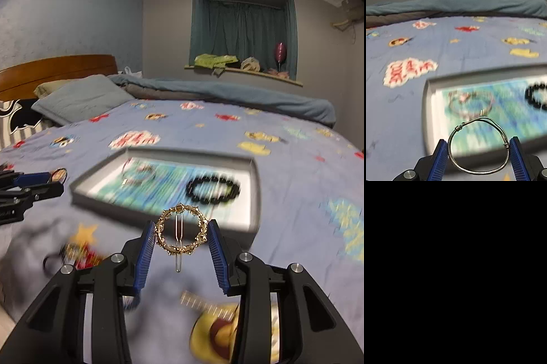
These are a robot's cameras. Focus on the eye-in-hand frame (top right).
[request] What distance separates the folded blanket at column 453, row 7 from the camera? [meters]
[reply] Approx. 1.092 meters
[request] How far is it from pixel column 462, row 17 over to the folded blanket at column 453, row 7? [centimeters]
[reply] Approx. 12.5 centimeters
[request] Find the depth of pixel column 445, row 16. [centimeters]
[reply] Approx. 110.9 centimeters
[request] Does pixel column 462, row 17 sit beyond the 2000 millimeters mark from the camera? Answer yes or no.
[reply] No
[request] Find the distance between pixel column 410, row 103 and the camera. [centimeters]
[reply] Approx. 30.8 centimeters
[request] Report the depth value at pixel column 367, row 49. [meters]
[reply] Approx. 0.612 meters
